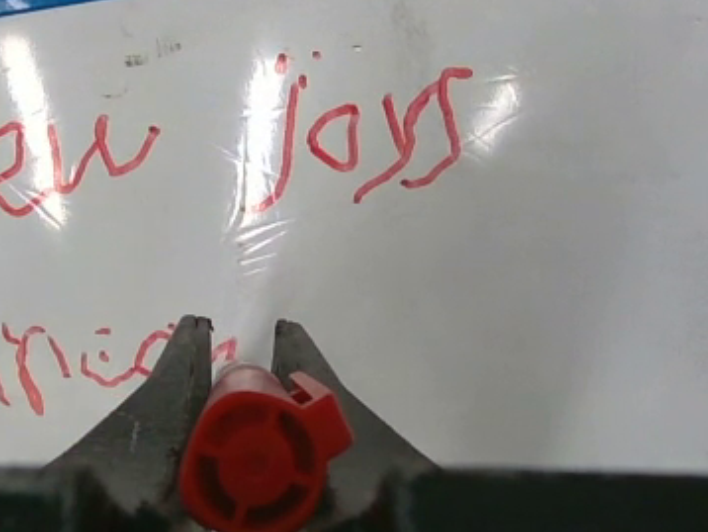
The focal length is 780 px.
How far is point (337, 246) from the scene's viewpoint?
213 mm

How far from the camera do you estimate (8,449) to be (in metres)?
0.242

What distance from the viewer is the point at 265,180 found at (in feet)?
0.683

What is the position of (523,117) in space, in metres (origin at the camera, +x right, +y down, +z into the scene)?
(0.042, -0.037, 0.199)

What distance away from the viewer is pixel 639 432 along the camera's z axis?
0.225 metres

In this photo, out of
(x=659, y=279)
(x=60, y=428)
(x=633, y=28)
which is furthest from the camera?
(x=60, y=428)

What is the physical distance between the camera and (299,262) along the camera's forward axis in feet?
0.706

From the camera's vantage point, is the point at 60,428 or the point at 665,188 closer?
the point at 665,188

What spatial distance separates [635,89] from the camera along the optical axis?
0.643ft

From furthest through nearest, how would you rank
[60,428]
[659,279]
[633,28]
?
[60,428]
[659,279]
[633,28]

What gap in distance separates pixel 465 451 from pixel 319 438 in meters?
0.160

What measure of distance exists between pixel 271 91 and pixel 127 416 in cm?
12.4

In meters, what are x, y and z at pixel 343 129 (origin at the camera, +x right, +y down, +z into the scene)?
(-0.003, -0.036, 0.203)

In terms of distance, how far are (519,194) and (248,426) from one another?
0.144 metres

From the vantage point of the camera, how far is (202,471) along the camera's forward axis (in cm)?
7.6

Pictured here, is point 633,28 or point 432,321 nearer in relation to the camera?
point 633,28

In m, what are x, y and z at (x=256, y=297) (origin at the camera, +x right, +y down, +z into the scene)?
(-0.028, 0.009, 0.220)

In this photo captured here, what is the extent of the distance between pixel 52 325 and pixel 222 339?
5.3 cm

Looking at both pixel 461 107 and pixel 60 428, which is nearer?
pixel 461 107

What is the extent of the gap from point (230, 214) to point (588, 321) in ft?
0.330

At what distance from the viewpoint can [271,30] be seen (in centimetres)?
19.5

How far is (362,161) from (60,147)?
0.084 meters

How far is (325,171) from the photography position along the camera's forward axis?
0.678 ft
